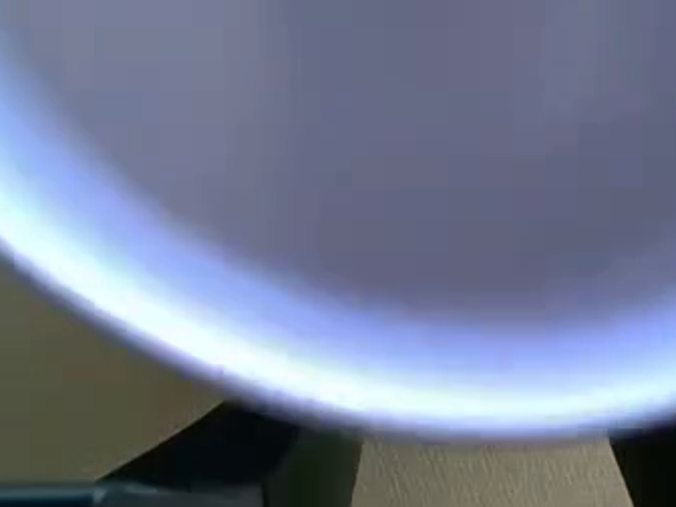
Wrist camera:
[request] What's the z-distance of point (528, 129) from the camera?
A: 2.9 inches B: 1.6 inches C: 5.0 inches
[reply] C
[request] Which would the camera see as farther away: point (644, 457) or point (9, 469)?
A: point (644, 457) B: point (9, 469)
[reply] B
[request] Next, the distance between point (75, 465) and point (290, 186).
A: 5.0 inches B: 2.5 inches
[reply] B
